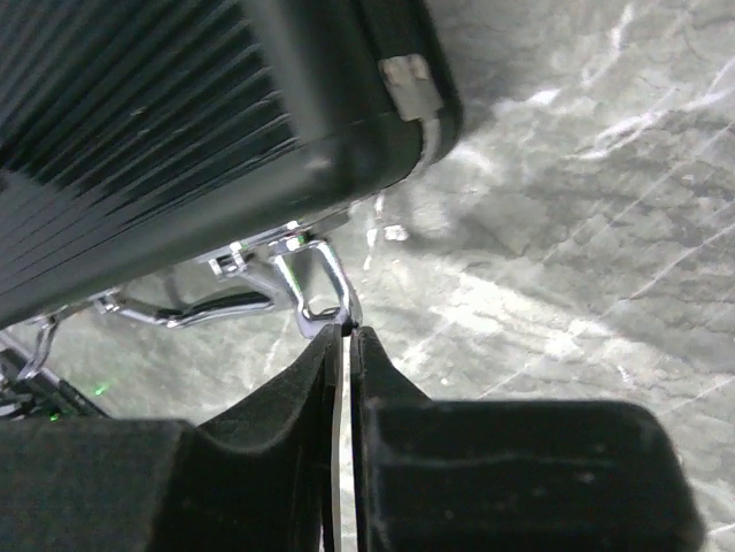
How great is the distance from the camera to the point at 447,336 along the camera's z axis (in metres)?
0.18

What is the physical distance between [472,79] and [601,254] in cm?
6.2

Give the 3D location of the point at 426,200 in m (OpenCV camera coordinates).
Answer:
(0.020, -0.025, 0.165)

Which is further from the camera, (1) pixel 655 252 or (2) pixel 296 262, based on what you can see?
(2) pixel 296 262

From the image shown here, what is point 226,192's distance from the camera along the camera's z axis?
0.12 metres

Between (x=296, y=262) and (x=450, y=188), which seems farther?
(x=296, y=262)

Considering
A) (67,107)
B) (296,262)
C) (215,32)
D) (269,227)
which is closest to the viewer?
(215,32)

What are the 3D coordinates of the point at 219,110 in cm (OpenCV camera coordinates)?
(-3.4, -3.8, 11.5)

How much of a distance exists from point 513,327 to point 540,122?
0.216 feet

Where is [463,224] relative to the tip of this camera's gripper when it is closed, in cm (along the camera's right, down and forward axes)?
(3.7, -3.5, 1.3)

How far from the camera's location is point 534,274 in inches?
6.11

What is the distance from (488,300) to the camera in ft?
0.55

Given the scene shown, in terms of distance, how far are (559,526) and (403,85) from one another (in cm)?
10.4

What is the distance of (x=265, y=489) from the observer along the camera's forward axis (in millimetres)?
49

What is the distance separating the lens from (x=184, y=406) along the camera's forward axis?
0.31 metres

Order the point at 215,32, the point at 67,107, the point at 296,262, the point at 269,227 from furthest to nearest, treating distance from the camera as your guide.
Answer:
the point at 296,262 > the point at 67,107 > the point at 269,227 > the point at 215,32

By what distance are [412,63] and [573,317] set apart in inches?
3.54

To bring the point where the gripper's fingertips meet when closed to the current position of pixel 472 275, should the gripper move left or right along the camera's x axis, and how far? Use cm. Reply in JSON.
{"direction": "right", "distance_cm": 4.1}

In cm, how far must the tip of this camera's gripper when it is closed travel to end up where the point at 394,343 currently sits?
5.1

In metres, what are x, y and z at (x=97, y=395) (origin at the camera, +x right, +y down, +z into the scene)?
(-0.210, 0.092, 0.385)

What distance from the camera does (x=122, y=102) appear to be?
13.4cm

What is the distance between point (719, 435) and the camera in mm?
144

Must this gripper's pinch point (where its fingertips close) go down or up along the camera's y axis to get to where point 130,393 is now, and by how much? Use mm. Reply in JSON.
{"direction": "down", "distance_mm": 65}

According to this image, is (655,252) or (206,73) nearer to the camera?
(206,73)

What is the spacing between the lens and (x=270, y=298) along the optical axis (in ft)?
0.70

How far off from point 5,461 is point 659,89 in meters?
0.14

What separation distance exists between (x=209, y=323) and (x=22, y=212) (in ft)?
0.32
